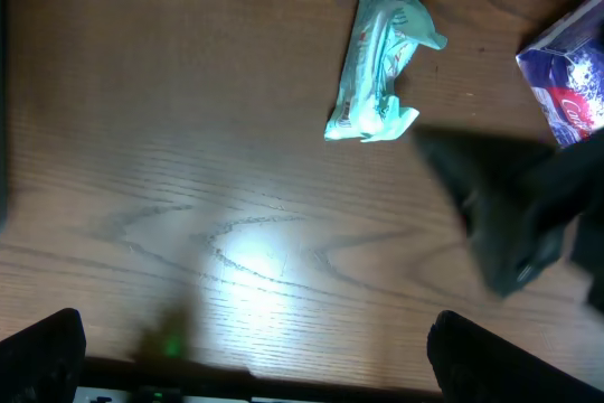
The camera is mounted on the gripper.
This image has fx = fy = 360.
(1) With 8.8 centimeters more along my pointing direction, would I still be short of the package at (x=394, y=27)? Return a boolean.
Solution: true
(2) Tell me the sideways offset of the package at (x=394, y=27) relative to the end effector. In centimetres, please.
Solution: right: 9.5
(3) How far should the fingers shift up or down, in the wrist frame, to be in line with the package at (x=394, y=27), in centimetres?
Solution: up: 7.1
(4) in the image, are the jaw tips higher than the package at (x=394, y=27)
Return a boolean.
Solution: false
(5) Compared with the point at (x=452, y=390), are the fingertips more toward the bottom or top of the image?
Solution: top
